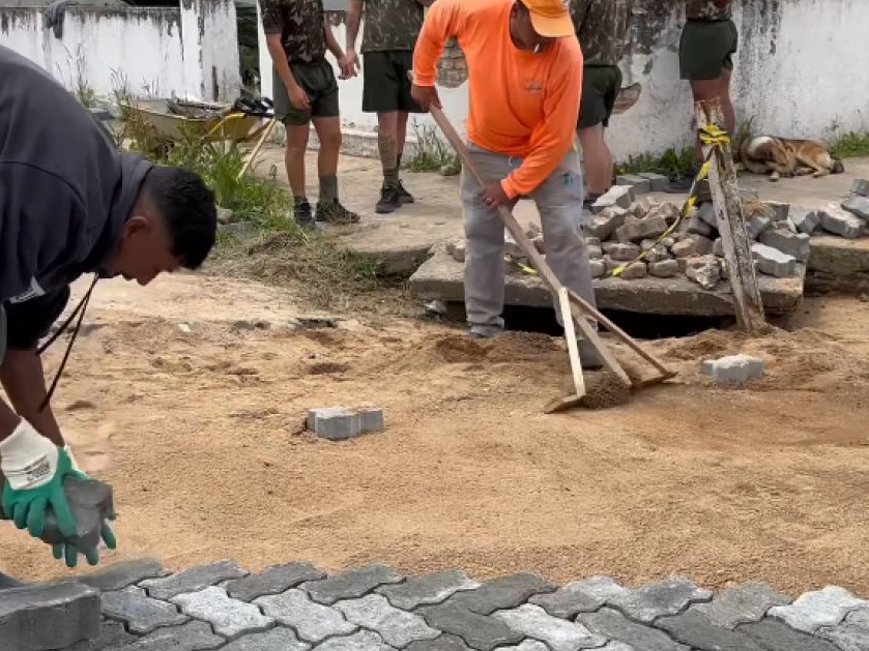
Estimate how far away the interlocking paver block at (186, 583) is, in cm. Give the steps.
Opposite edges: (146, 593), (239, 567)
Physical size ≈ 23.9 cm
Size in the image = √((239 − 146)² + (593 − 567)²) = 97 px
Focal length ≈ 1330 px
Distance from the camera = focal length × physical size ÷ size in the image = 1330 × 23.9 ÷ 97 = 327.7 cm
